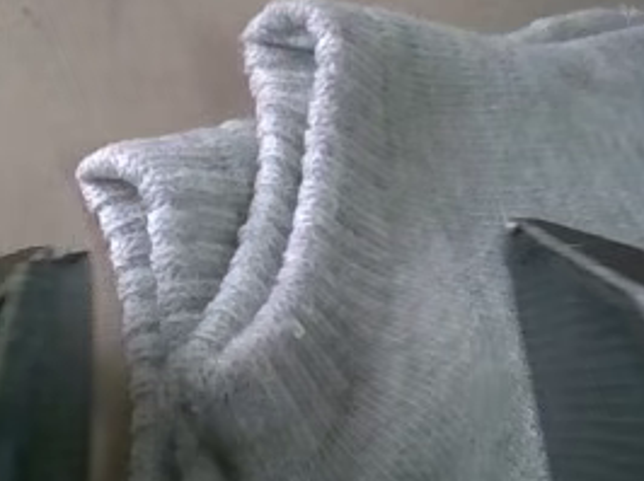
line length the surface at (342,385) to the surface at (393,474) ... 1 cm
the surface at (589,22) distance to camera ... 18 cm
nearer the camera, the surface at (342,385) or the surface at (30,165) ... the surface at (342,385)
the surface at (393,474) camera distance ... 10 cm
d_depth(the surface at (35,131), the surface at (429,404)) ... 2 cm
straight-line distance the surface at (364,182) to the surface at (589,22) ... 8 cm
